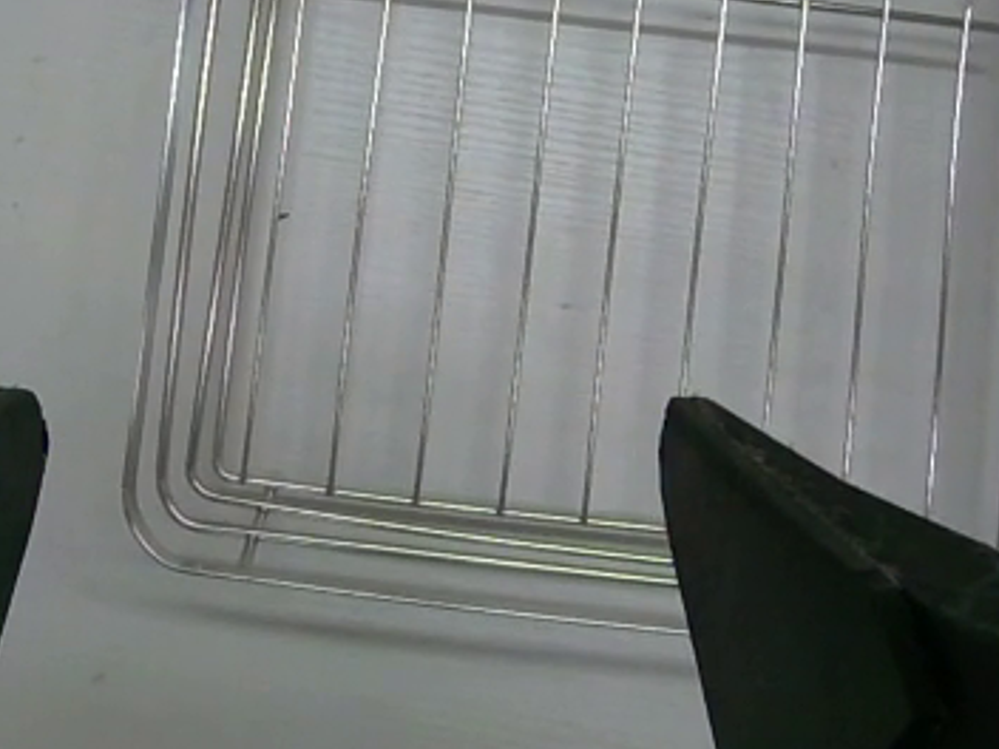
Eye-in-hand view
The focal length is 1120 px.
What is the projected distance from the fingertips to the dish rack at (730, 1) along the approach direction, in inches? 10.8 inches
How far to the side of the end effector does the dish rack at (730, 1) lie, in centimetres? right by 13.6 centimetres
